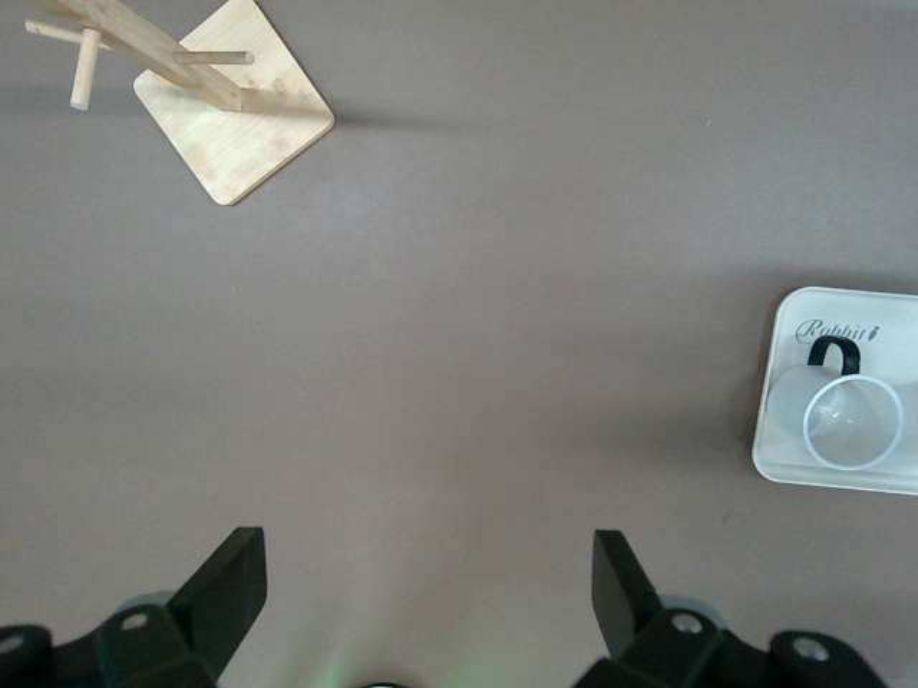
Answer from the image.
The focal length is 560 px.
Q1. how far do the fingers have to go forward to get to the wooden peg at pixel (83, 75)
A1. Close to 234 mm.

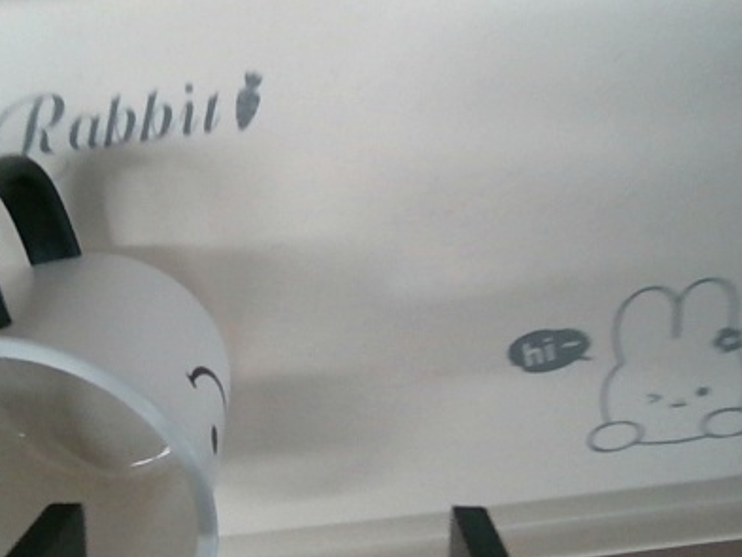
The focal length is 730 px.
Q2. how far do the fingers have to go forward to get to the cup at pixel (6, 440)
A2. Close to 78 mm.

